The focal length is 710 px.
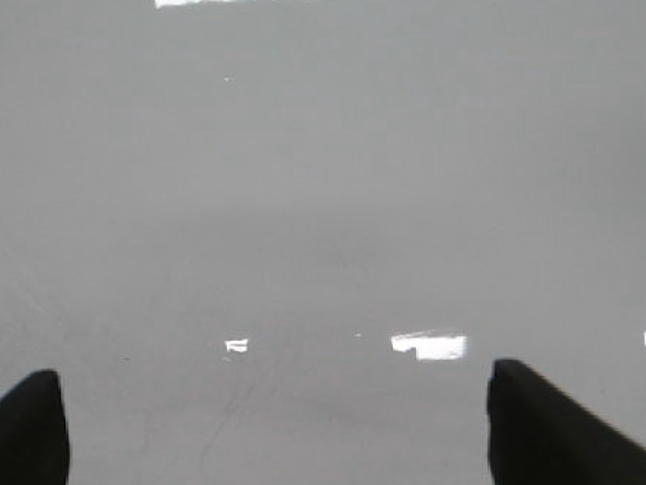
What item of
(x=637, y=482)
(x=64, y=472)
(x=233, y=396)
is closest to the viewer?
(x=637, y=482)

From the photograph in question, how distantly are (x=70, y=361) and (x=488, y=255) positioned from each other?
0.667 ft

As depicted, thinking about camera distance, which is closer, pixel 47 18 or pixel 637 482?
pixel 637 482

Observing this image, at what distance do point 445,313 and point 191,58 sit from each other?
0.567 ft

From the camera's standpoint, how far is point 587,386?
33.3 centimetres

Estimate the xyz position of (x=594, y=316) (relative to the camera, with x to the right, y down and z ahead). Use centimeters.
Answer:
(12.2, 3.3, 33.5)

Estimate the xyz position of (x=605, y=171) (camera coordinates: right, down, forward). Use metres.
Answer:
(0.130, -0.033, 0.338)

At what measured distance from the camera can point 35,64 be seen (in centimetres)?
34.4

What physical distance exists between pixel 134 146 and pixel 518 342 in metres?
0.203

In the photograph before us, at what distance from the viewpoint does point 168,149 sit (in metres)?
0.342

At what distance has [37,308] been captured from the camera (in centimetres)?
33.8

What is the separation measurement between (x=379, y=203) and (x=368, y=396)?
0.296ft

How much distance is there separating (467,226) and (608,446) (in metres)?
0.252

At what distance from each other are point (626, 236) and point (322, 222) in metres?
0.138

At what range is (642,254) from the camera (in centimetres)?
33.6

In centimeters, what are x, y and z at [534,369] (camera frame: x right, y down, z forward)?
(9.5, 5.7, 33.3)

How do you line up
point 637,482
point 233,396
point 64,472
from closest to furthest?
point 637,482, point 64,472, point 233,396

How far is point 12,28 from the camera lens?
1.131ft

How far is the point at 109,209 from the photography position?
340 mm

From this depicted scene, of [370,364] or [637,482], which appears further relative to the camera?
[370,364]

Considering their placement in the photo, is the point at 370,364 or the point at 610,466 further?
the point at 370,364

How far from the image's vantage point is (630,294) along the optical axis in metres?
0.335

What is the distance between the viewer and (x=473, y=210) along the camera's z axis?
0.338m
